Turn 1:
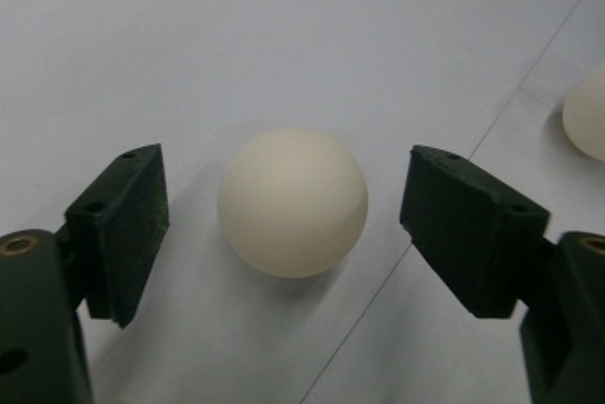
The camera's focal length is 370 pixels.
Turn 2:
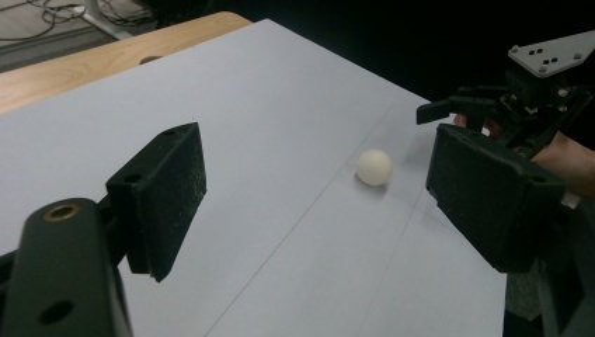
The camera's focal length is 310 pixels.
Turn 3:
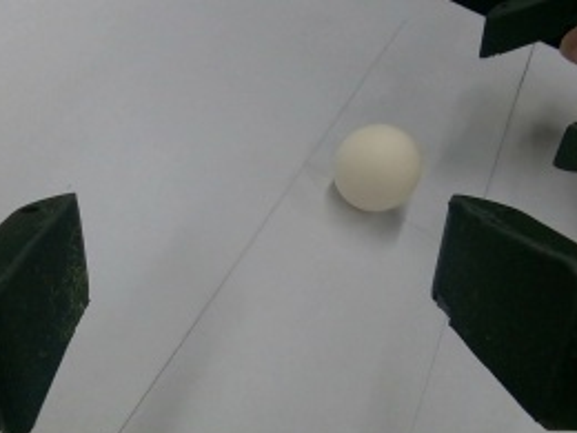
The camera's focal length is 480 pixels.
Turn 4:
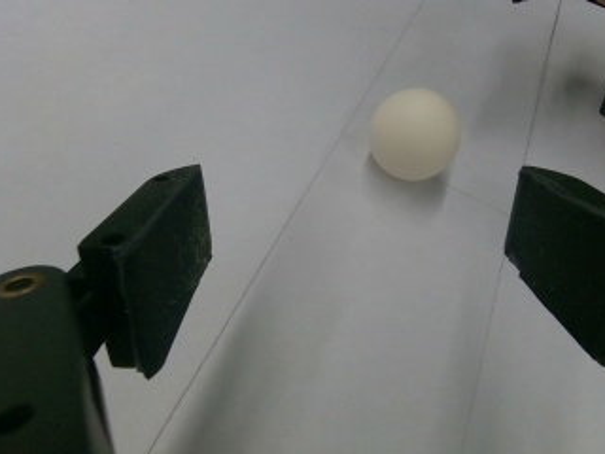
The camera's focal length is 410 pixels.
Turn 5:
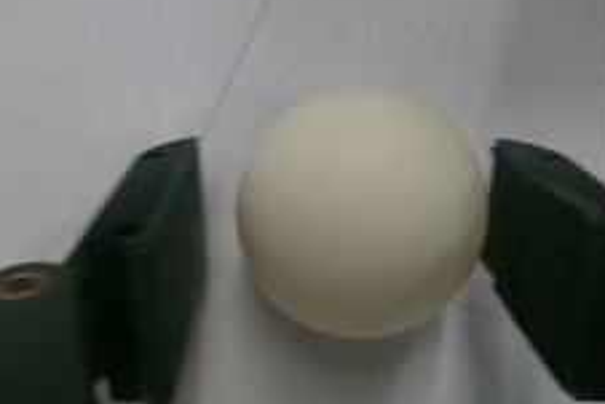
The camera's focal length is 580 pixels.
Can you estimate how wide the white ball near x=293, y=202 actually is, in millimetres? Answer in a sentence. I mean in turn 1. The estimated width of the white ball near x=293, y=202 is 37 millimetres.
